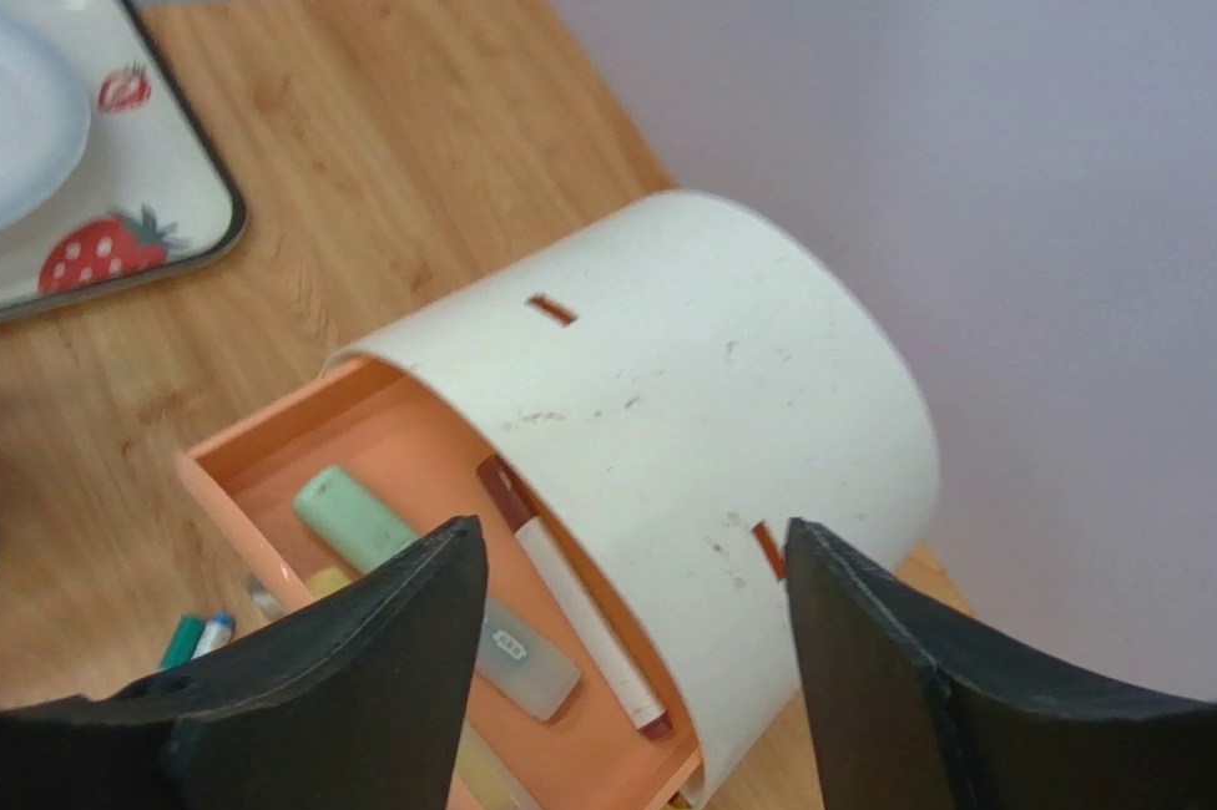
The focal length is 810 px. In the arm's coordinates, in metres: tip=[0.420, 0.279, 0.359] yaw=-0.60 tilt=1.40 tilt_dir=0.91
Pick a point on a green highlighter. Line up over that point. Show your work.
Green highlighter: at (368, 519)
Going straight down, the gripper lands at: (429, 766)
Error right in the image ≈ -0.049 m
Error up in the image ≈ 0.055 m
Image right, in the arm's axes = (cos(yaw), sin(yaw)) = (cos(-0.60), sin(-0.60)) = (0.825, -0.565)
Image up, in the arm's axes = (-sin(yaw), cos(yaw)) = (0.565, 0.825)
Move = error right × image right + error up × image up = -0.049 × (0.825, -0.565) + 0.055 × (0.565, 0.825) = (-0.009, 0.073) m
Target = tip + move = (0.420, 0.279) + (-0.009, 0.073) = (0.411, 0.352) m
Distance to move = √((-0.009)² + 0.073²) = 0.074 m
Already lined up (within 0.02 m)? 0.074 ≥ 0.02, so no
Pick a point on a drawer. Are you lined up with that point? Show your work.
Drawer: at (413, 439)
Going straight down, the gripper lands at: (429, 766)
Error right in the image ≈ -0.038 m
Error up in the image ≈ 0.095 m
Image right, in the arm's axes = (cos(yaw), sin(yaw)) = (cos(-0.60), sin(-0.60)) = (0.825, -0.565)
Image up, in the arm's axes = (-sin(yaw), cos(yaw)) = (0.565, 0.825)
Move = error right × image right + error up × image up = -0.038 × (0.825, -0.565) + 0.095 × (0.565, 0.825) = (0.022, 0.100) m
Target = tip + move = (0.420, 0.279) + (0.022, 0.100) = (0.442, 0.379) m
Distance to move = √(0.022² + 0.100²) = 0.102 m
Lined up (within 0.02 m)? 0.102 ≥ 0.02, so no
